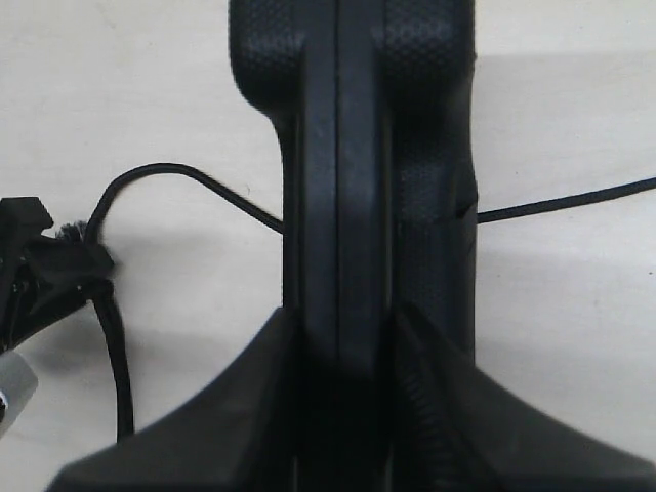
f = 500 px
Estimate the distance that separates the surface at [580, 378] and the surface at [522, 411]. Approximately 0.257 metres.
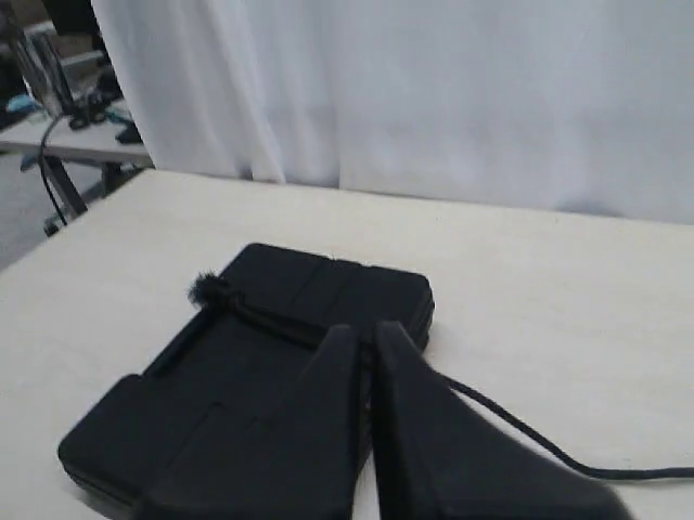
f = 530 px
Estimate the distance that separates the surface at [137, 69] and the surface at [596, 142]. Approximately 0.660 metres.
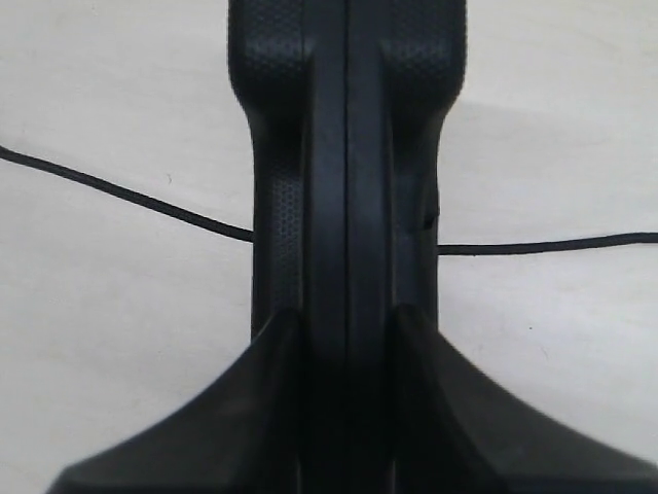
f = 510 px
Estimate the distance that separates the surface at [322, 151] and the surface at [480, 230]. Approximately 0.231 metres.
